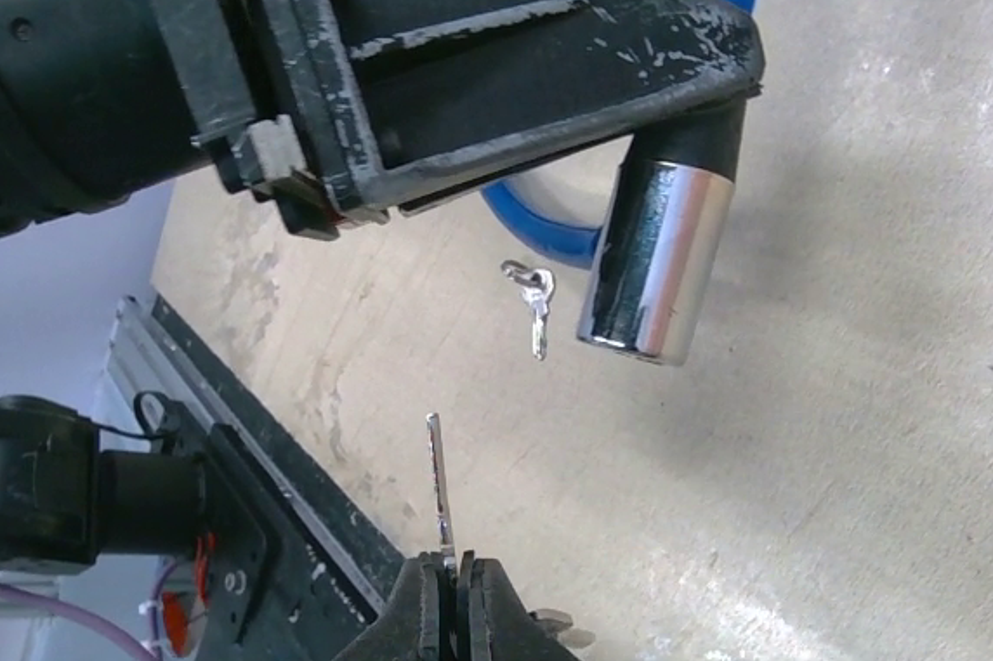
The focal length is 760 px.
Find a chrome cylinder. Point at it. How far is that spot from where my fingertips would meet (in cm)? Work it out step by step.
Where the fingertips would meet: at (459, 551), depth: about 14.8 cm
Chrome cylinder: at (672, 198), depth: about 14.9 cm
Ahead = object depth - fingertip depth = 14.9 - 14.8 = 0.1 cm
Right of the fingertips: about 4.2 cm
Down from the fingertips: about -7.0 cm
Distance = sqrt(ahead^2 + right^2 + down^2) = sqrt(0.1^2 + 4.2^2 + (-7.0)^2) = 8.2 cm
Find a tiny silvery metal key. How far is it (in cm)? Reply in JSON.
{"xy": [533, 278], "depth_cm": 28.6}
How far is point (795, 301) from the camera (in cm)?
20.6
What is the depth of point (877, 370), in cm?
18.8
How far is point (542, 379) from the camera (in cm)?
27.6
